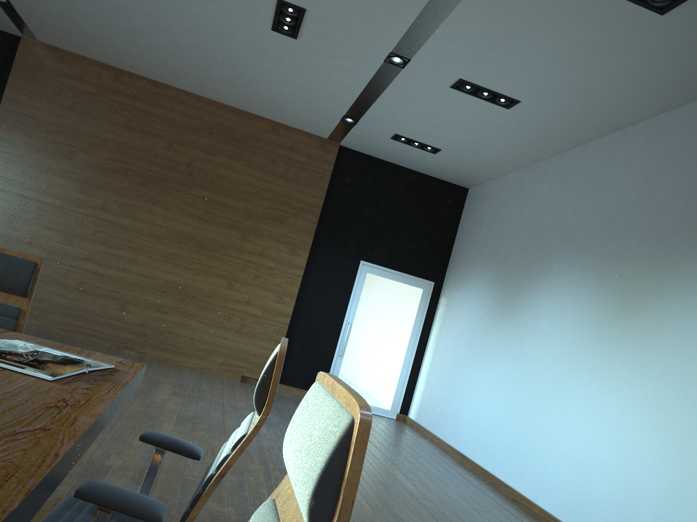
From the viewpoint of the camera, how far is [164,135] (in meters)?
8.49

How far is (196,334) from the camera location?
8460mm

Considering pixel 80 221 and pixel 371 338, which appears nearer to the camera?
pixel 80 221

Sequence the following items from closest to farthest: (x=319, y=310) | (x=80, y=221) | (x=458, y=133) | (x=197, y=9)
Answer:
(x=197, y=9), (x=458, y=133), (x=80, y=221), (x=319, y=310)

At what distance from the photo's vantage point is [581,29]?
4490 millimetres

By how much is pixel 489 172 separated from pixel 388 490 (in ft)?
16.4

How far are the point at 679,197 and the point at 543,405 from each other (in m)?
2.22

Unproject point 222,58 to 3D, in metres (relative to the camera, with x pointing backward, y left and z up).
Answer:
(-6.99, 1.42, 2.28)

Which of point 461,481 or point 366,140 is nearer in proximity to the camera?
point 461,481

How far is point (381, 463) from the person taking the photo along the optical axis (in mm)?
5793

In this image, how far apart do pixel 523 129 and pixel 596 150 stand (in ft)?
2.59

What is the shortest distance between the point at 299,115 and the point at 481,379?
4169mm

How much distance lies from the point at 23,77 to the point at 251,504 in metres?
7.00

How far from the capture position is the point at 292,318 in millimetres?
8844

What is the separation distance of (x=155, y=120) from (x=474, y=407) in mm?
5672

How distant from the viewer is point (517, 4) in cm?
441

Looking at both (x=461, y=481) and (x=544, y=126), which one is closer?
(x=461, y=481)

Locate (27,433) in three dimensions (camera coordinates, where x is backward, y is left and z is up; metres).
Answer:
(-1.33, 0.71, -0.38)

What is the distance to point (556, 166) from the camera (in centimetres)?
699

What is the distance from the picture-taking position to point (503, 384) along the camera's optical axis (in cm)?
663

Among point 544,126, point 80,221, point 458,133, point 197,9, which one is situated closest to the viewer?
point 197,9

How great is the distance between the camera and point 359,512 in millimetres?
4077

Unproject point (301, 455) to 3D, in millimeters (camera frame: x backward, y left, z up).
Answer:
(-958, 75, -310)
